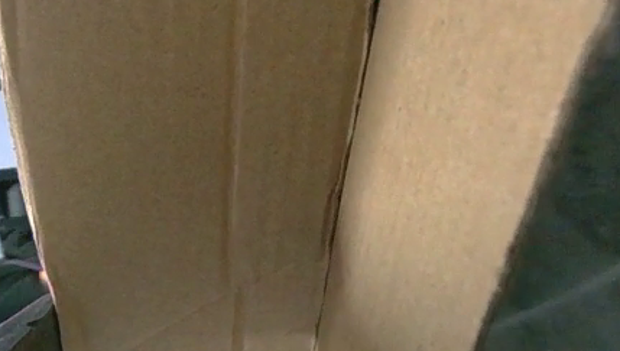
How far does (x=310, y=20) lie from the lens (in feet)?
0.321

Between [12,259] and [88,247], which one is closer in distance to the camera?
[88,247]

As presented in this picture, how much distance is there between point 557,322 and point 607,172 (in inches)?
1.31

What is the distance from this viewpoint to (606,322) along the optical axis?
12.0cm

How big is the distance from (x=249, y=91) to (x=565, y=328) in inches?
3.10

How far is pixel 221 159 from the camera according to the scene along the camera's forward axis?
10.8cm

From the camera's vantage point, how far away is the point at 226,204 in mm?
112

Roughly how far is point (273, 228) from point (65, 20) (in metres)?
0.050

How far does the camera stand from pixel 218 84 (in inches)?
4.02

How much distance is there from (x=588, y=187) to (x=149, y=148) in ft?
0.258

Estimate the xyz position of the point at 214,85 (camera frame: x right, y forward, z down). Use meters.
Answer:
(-0.016, 0.102, -0.014)

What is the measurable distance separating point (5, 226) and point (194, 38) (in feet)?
1.650

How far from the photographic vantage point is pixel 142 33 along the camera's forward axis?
0.098m

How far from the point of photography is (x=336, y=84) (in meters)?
0.102

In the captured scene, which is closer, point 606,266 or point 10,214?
point 606,266

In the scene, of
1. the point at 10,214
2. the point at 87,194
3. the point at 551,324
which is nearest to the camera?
the point at 87,194

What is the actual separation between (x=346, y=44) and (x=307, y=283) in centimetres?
4.5

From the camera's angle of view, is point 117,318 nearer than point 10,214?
Yes

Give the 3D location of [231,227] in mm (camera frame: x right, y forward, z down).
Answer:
(-14, 114, 10)

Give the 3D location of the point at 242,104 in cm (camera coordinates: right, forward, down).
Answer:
(-1.1, 10.4, -1.2)

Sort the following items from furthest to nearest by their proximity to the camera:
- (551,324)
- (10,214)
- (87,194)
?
(10,214), (551,324), (87,194)

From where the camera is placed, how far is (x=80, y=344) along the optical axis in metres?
0.118

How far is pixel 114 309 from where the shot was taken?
118 millimetres
